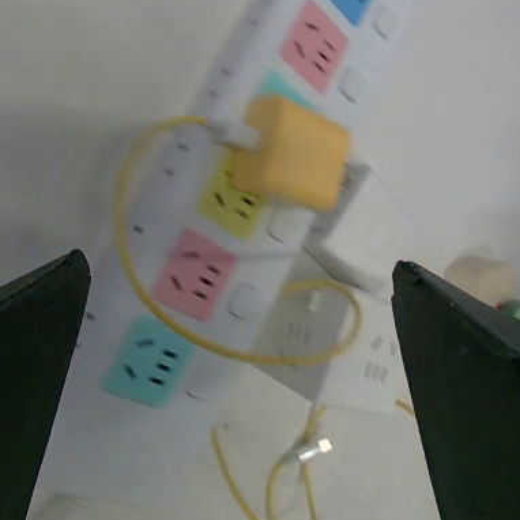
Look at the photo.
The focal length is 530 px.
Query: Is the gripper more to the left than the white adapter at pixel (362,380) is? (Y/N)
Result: Y.
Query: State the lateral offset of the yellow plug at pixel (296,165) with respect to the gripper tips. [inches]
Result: 0.8 in right.
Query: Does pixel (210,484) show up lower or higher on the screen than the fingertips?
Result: Lower.
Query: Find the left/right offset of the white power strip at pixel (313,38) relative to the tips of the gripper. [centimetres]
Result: 3.1 cm right.
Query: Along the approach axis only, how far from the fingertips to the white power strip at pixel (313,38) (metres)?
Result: ~0.149 m.
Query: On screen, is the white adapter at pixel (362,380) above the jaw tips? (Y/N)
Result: N.
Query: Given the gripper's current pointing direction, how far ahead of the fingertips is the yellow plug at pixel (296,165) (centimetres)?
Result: ~7.7 cm.
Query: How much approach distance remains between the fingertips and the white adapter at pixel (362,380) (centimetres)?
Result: ~2.2 cm.
